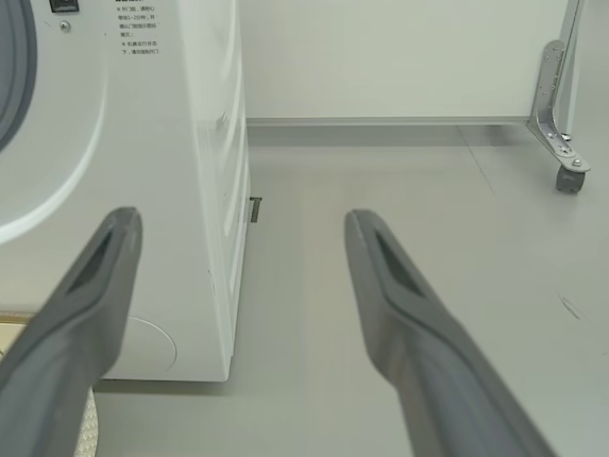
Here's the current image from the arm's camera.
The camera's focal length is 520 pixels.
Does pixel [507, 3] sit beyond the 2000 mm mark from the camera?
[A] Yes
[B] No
B
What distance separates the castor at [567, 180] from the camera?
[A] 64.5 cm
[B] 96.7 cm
B
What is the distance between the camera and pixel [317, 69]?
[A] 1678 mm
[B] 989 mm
B
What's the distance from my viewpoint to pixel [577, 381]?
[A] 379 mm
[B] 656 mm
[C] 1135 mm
B
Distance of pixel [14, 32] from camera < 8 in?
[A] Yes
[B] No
B
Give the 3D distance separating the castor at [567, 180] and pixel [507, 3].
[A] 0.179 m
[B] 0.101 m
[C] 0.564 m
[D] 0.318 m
D
